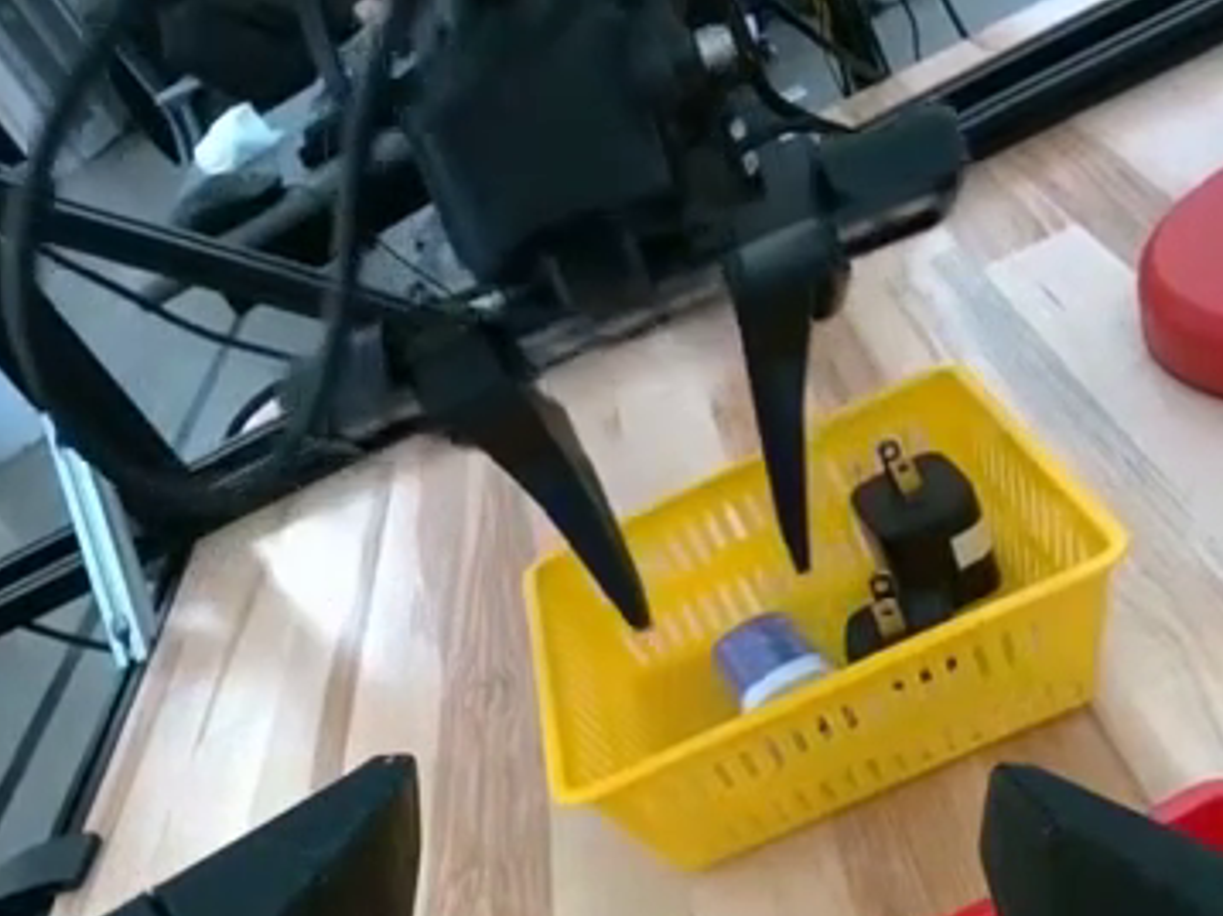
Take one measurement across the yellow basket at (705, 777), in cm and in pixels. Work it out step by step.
Actual size ≈ 15.3 cm
Opposite edges: (543, 739), (1095, 499)
Size in the image = √((1095 - 543)² + (739 - 499)²) = 602 px
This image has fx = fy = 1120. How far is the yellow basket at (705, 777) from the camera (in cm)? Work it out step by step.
Distance from the camera = focal length · actual size / size in the image = 1120 · 15.3 / 602 = 28.5 cm
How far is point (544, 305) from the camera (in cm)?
27.9
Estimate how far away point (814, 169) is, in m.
0.263
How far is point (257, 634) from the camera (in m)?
0.552
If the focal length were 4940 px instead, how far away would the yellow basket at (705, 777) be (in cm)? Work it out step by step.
Distance from the camera = focal length · actual size / size in the image = 4940 · 15.3 / 602 = 125.6 cm
